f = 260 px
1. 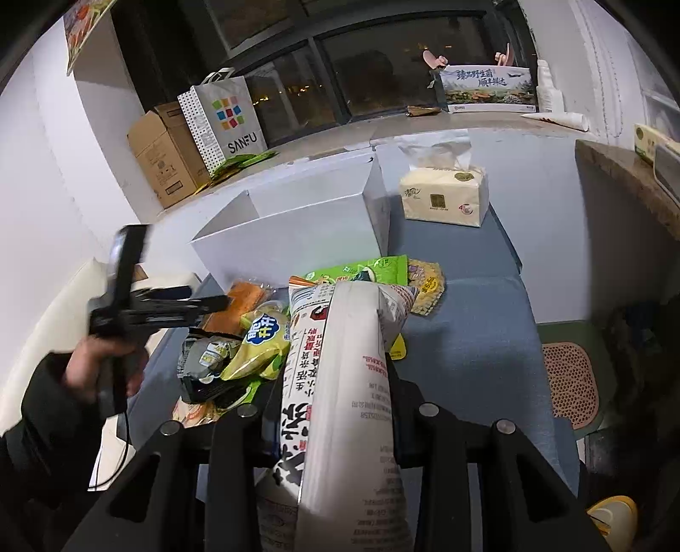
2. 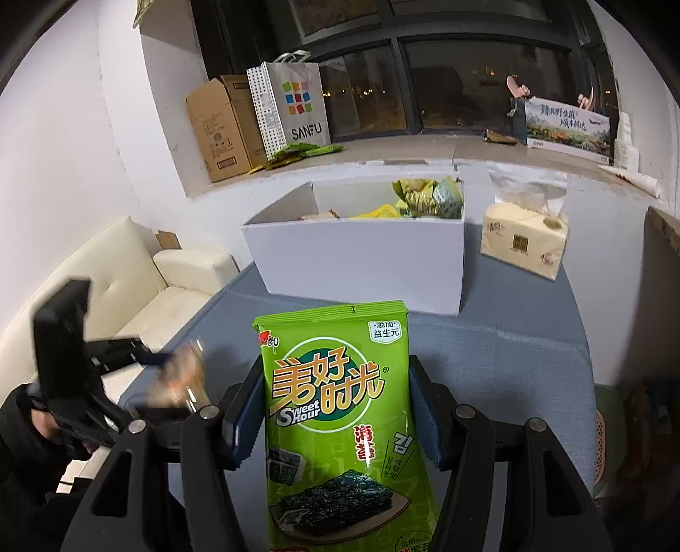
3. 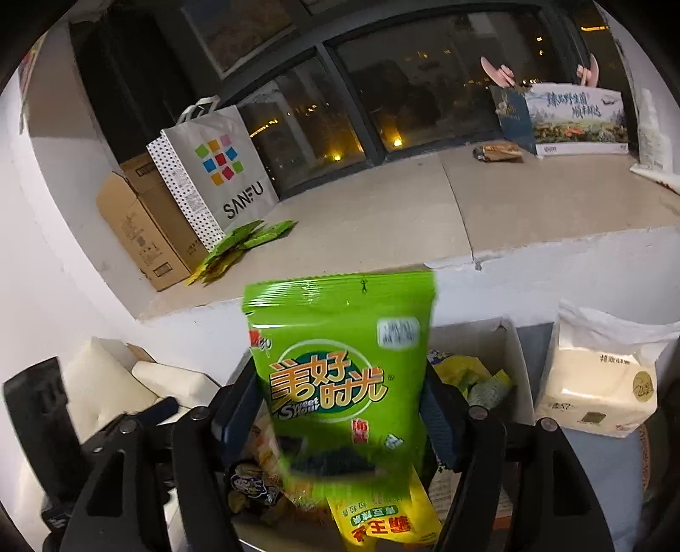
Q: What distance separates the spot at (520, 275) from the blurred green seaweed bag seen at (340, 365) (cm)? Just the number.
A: 24.6
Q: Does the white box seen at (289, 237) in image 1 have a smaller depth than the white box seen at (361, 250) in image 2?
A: no
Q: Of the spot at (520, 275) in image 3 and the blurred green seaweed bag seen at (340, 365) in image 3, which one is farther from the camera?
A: spot at (520, 275) in image 3
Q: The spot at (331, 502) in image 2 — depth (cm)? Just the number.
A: 7.1
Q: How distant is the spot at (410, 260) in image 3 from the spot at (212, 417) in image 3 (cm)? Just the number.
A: 25.4
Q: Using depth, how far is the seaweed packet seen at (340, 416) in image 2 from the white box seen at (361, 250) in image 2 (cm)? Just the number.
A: 20.5
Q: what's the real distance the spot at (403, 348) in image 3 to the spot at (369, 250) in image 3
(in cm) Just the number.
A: 26.0
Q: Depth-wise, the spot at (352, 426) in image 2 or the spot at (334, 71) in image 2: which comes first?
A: spot at (352, 426) in image 2
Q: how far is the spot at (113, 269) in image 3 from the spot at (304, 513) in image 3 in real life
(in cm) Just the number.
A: 81.8
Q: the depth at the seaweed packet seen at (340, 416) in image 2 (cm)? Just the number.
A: 9.0
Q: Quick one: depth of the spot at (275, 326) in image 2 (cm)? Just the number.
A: 10.2
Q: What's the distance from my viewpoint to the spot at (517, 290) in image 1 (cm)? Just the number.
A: 24.3
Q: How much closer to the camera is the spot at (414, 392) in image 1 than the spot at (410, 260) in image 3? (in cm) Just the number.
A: 19.3
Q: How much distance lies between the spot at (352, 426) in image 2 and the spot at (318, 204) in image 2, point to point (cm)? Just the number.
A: 45.6
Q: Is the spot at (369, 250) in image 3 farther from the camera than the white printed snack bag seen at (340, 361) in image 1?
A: yes
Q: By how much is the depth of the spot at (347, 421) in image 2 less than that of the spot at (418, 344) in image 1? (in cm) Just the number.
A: 15.2
